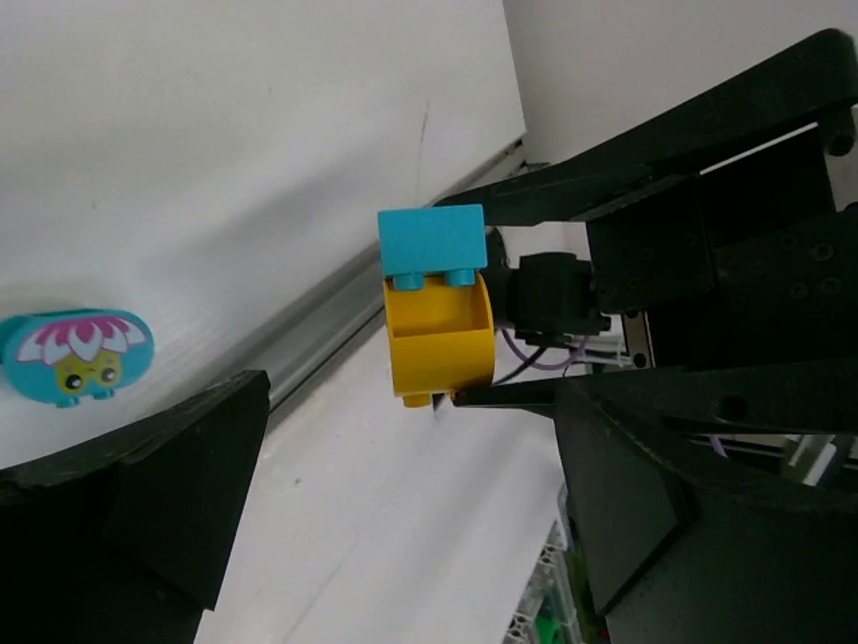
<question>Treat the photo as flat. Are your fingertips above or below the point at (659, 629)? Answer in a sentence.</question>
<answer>In the photo, the fingertips are above the point at (659, 629).</answer>
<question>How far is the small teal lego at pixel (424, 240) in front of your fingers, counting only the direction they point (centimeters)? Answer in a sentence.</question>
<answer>Depth-wise, along the approach, the small teal lego at pixel (424, 240) lies in front of the fingers by 3.8 cm.</answer>
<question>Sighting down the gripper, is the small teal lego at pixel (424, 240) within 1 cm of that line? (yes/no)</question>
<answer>No.</answer>
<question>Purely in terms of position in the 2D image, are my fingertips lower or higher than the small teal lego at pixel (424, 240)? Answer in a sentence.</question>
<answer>The fingertips are lower in the 2D image.</answer>
